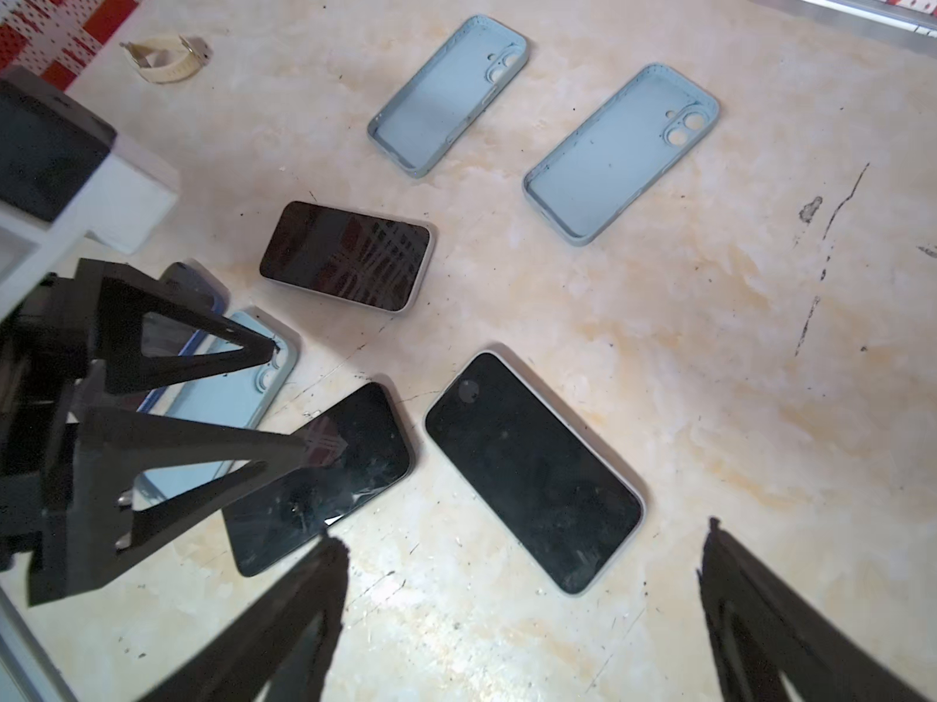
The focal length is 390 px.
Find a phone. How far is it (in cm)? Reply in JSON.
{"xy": [352, 257], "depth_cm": 31.9}
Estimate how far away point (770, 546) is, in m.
0.23
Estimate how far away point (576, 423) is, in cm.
27.0
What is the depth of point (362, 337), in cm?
31.1
